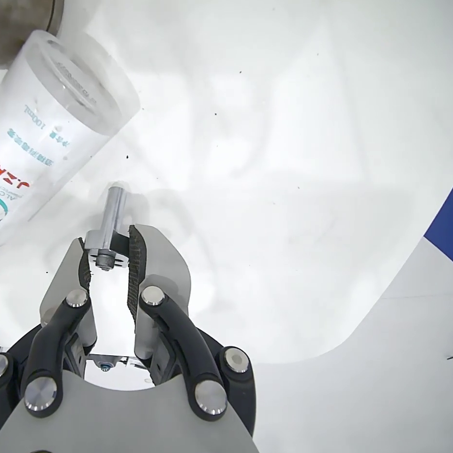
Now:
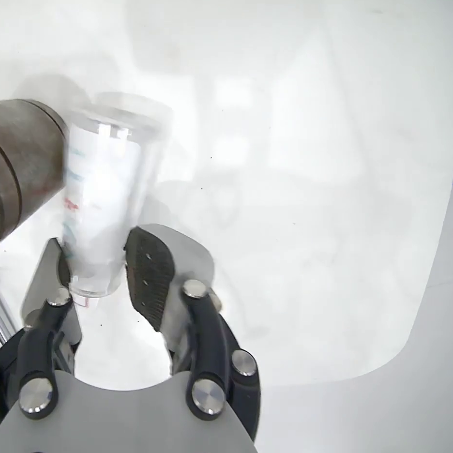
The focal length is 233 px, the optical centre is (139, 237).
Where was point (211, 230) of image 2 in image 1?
[208, 174]
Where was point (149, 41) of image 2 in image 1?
out of view
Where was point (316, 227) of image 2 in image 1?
[318, 197]
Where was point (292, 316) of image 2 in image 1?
[259, 292]
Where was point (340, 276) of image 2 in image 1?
[320, 257]
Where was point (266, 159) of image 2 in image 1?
[298, 96]
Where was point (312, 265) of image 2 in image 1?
[298, 240]
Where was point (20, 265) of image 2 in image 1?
out of view
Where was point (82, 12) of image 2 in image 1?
out of view
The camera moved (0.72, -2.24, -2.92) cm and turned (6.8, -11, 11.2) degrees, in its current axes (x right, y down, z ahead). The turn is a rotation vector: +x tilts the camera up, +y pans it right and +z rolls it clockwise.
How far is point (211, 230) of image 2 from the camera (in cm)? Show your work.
In image 1: (208, 174)
Lens distortion: small
Corrected for the turn = (208, 174) rotated by (-6.8, 11, -11.2) degrees = (245, 182)
Parallax in y = 182 − 230 = -48 px
Pixels from centre = 182 − 237 = -55 px
Depth = (focal length × move down − pixels from centre × move ahead) ÷ parallax = (233 × (-2.24) − (-55) × (-2.92)) ÷ (-48) = (-521.92 − 160.6) ÷ (-48) = -682.52 ÷ (-48) = 14.2 cm
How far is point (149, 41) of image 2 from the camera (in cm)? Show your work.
In image 1: out of view, so can't triangulate
Depth by eye ≈ 9.6 cm
